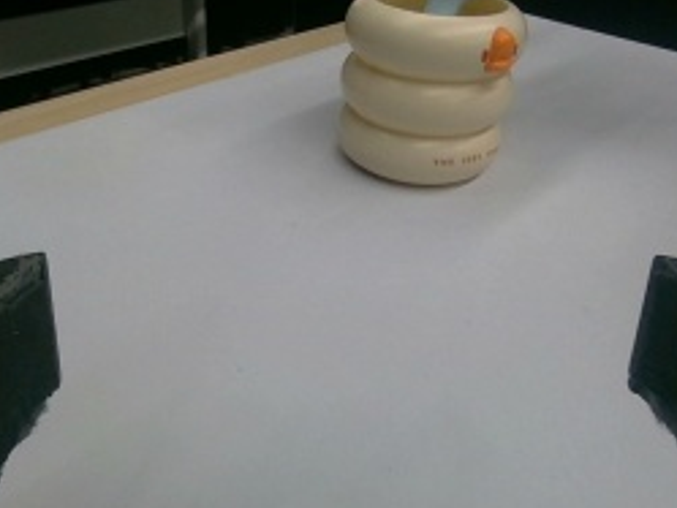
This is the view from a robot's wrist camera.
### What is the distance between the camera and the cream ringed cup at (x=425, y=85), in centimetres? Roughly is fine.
~32 cm

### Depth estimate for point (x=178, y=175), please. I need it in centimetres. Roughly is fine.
~35 cm

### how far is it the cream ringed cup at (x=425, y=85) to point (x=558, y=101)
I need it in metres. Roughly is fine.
~0.22 m

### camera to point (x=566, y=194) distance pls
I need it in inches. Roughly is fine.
~15 in

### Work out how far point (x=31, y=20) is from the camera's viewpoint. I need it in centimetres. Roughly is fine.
~152 cm

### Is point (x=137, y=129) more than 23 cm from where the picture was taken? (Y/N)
Y

